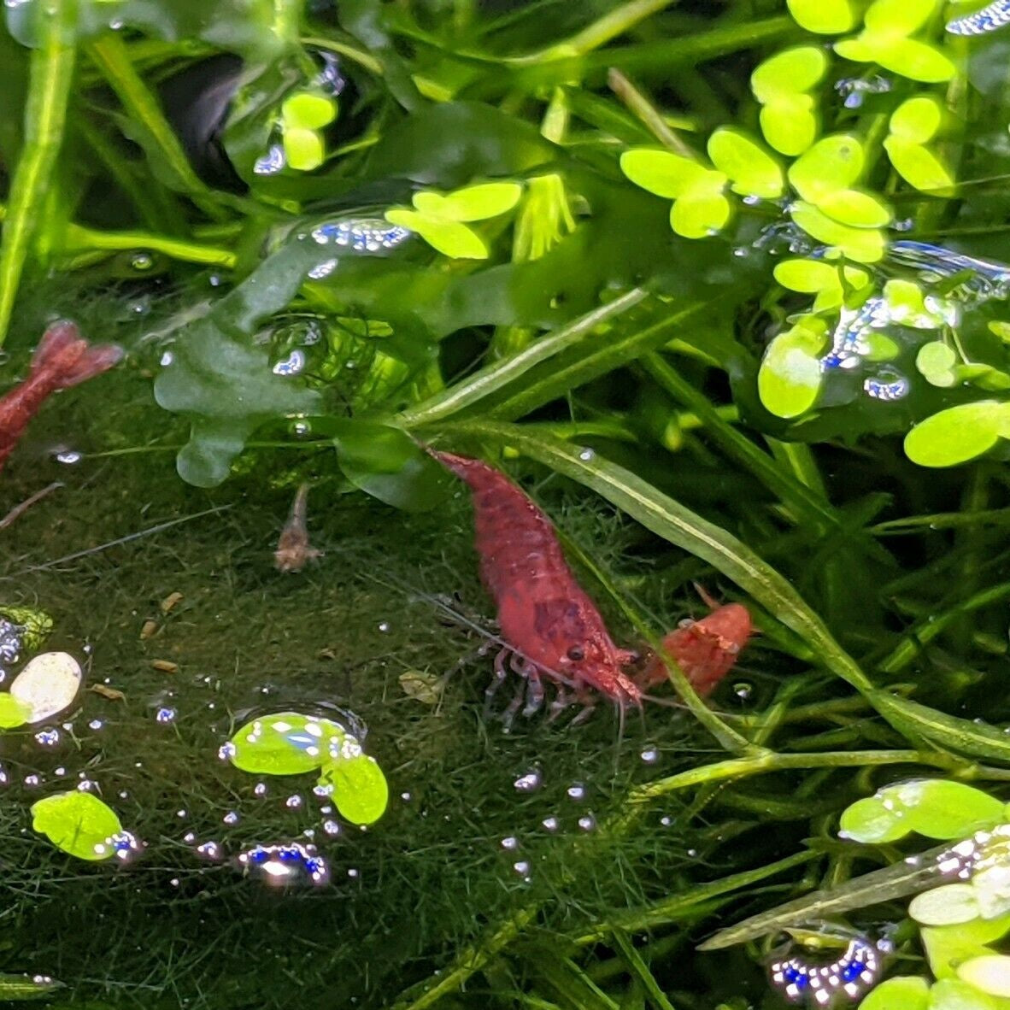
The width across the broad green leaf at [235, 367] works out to 1.1 centimeters.
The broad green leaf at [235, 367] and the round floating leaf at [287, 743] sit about 2.7 centimeters from each other.
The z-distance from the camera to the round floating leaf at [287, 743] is 10.4 centimeters.
